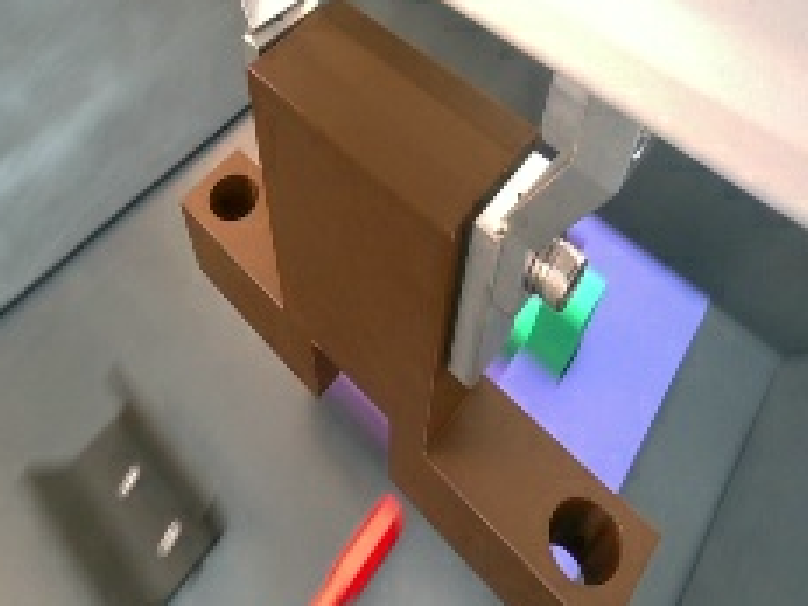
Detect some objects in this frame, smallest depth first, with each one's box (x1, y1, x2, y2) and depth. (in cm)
gray metal bracket: [448, 77, 651, 385], 10.6 cm
green block: [507, 266, 605, 378], 39.0 cm
purple sheet: [486, 217, 707, 490], 40.0 cm

